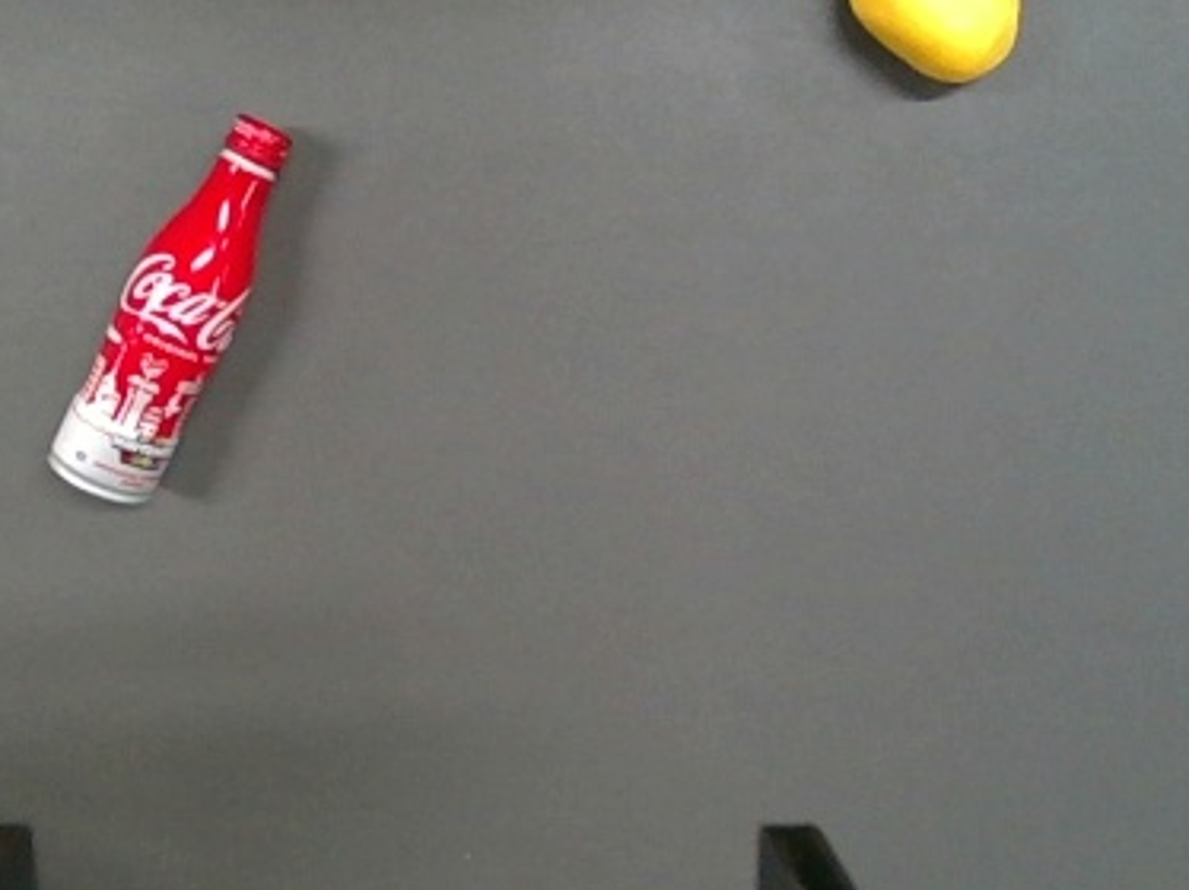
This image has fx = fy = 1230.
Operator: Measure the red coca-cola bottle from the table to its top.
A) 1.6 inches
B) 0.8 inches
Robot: A)
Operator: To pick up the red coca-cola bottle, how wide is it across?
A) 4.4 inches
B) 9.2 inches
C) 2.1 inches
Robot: C)
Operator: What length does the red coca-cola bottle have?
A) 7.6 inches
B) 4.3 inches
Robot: A)
